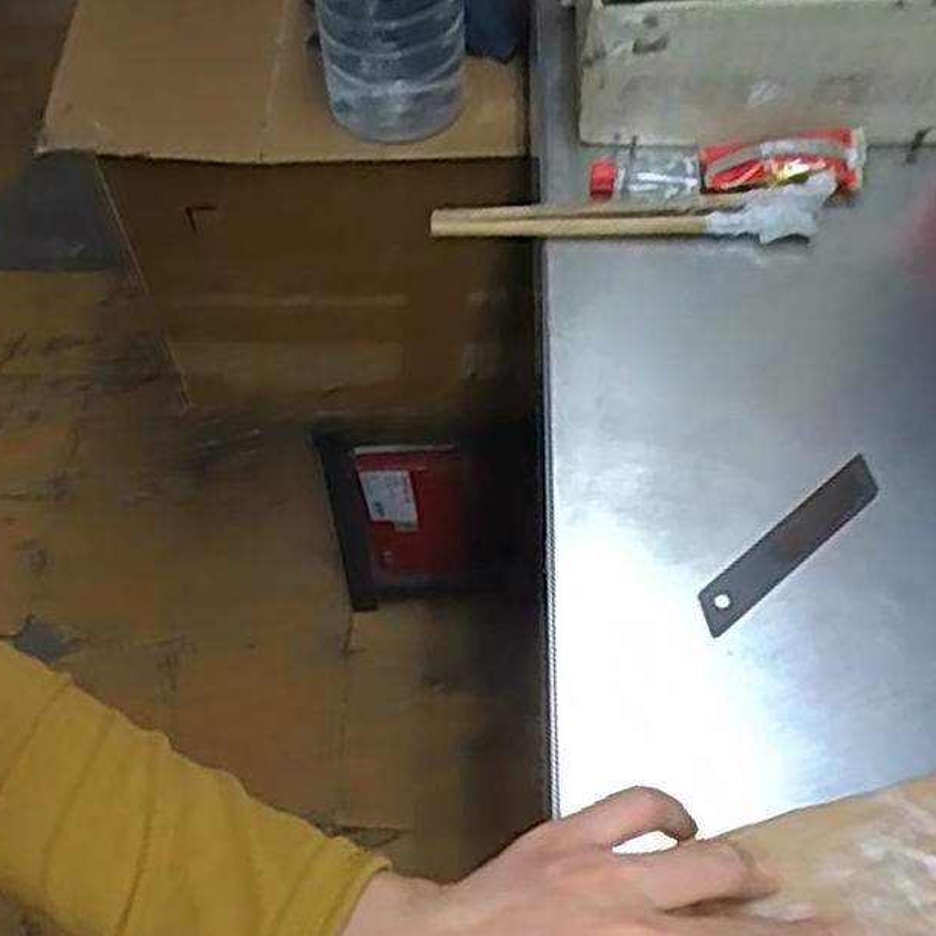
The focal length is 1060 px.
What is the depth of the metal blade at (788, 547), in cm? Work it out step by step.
Edge pixels: (704, 621), (871, 471)
Physical size ≈ 8.8 cm
Size in the image = √((871 - 704)² + (621 - 471)²) = 224 px
Distance = focal length × physical size / size in the image = 1060 × 8.8 / 224 = 41.6 cm
